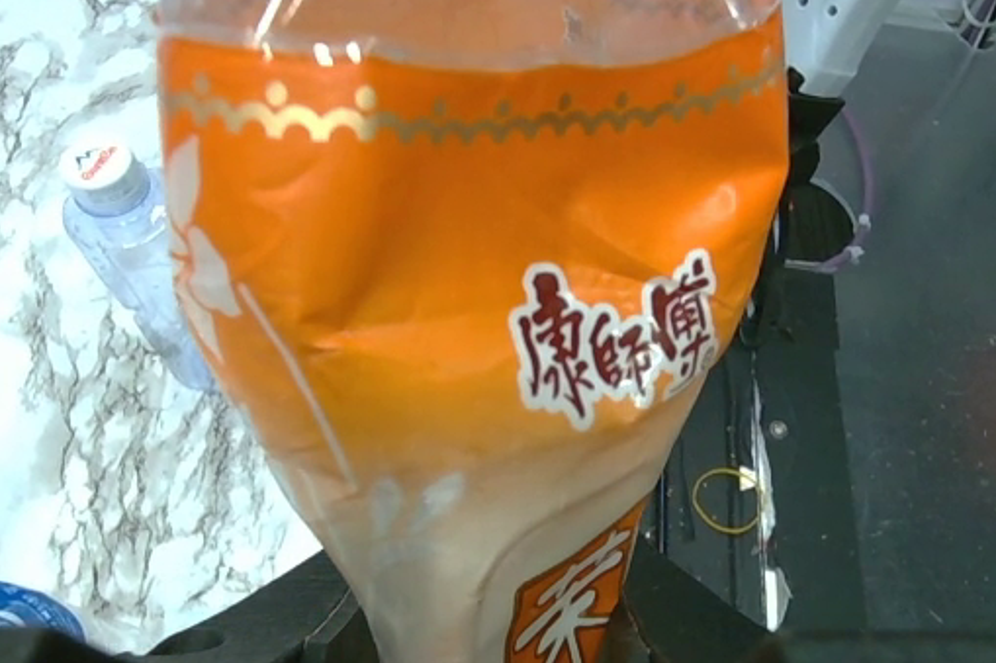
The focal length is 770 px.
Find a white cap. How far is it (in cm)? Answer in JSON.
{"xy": [108, 182], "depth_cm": 33.9}
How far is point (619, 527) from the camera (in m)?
0.077
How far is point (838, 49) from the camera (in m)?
0.435
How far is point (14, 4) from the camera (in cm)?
63.5
